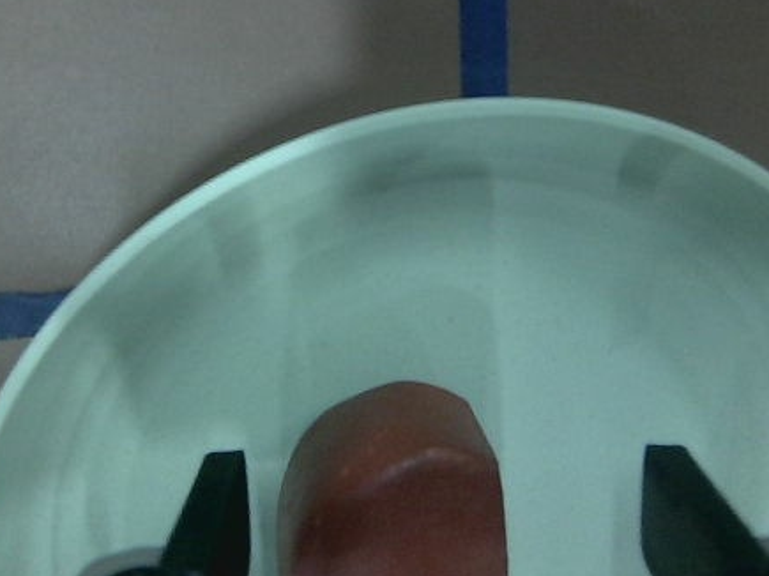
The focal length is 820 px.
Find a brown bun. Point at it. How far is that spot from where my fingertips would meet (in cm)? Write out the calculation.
Where the fingertips would meet: pixel (441, 486), depth: about 16.0 cm
Brown bun: pixel (395, 509), depth: about 14.0 cm
Forward = object depth - fingertip depth = 14.0 - 16.0 = -2.0 cm
Right of the fingertips: about -0.9 cm
Down from the fingertips: about -0.3 cm
Total distance = sqrt(forward^2 + right^2 + down^2) = sqrt((-2.0)^2 + (-0.9)^2 + (-0.3)^2) = 2.2 cm
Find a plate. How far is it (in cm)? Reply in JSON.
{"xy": [601, 280], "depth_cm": 17.5}
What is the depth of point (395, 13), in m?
0.162
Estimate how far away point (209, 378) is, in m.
0.166
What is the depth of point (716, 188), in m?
0.163
